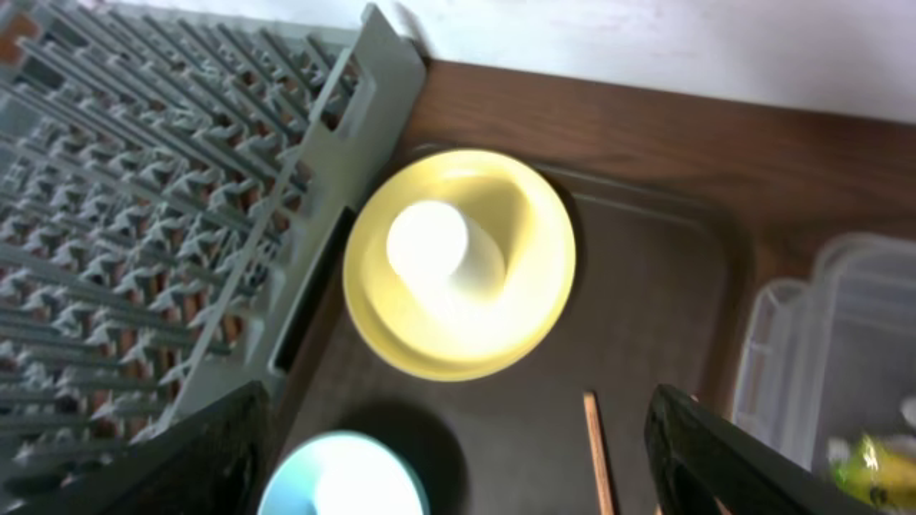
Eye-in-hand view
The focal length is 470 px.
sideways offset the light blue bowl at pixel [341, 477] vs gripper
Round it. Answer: 8 cm to the left
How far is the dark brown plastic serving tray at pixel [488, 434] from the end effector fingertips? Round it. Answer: 25 cm
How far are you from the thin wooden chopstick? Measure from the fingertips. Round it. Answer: 25 cm
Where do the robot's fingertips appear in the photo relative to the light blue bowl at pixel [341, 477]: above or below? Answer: above
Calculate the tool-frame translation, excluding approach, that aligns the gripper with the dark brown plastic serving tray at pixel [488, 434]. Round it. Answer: 2 cm to the right, 18 cm down
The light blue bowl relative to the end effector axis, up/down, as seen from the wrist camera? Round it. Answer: 22 cm down
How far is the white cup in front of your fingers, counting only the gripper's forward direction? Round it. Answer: 19 cm
